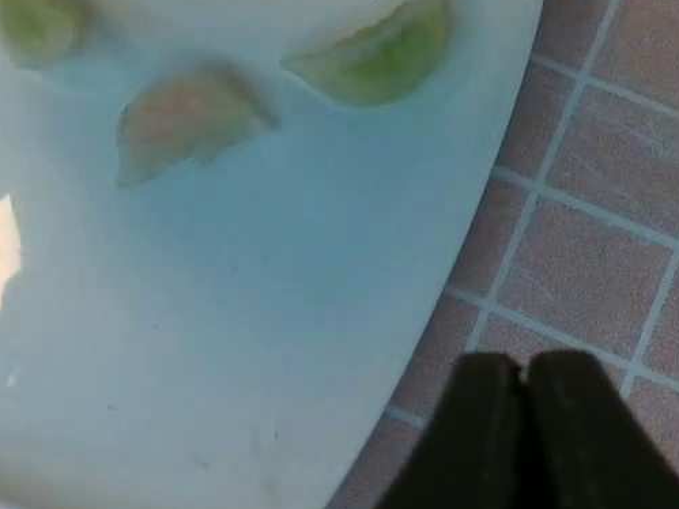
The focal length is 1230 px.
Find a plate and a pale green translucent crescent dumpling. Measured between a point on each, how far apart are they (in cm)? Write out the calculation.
Plate: at (113, 353), depth ≈ 37.2 cm
Pale green translucent crescent dumpling: at (374, 67), depth ≈ 38.7 cm
Gap in the image plane ≈ 11.6 cm
Depth gap = 38.7 − 37.2 = 1.5 cm
Distance = √(gap in the image plane² + depth gap²) = √(11.6² + 1.5²) = 11.7 cm
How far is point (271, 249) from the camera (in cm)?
37.9
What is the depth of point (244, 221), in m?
0.382
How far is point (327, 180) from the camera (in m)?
0.385
